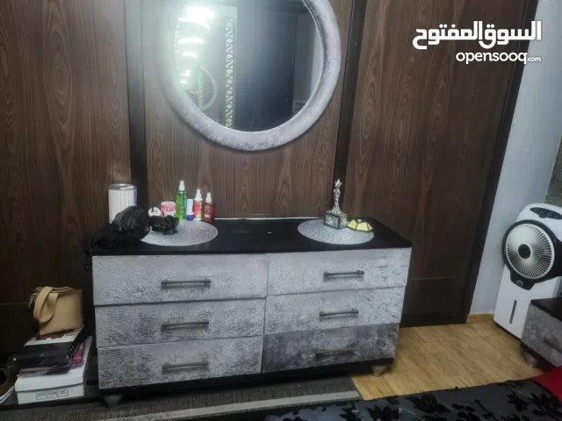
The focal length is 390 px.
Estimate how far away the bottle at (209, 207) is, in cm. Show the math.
Endpoints: (208, 191), (208, 223)
True span ≈ 16.7 cm
Span in pixels = 223 - 191 = 32 px
Distance = focal length × true span / span in pixels = 390 × 16.7 / 32 = 203.5 cm
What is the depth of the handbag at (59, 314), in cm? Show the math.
Endpoints: (29, 306), (82, 306)
True span ≈ 26.7 cm
Span in pixels = 82 - 29 = 53 px
Distance = focal length × true span / span in pixels = 390 × 26.7 / 53 = 196.5 cm
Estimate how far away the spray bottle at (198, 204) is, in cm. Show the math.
Endpoints: (198, 187), (197, 220)
True span ≈ 18.0 cm
Span in pixels = √((198 - 197)² + (220 - 187)²) = 33 px
Distance = focal length × true span / span in pixels = 390 × 18.0 / 33 = 212.7 cm
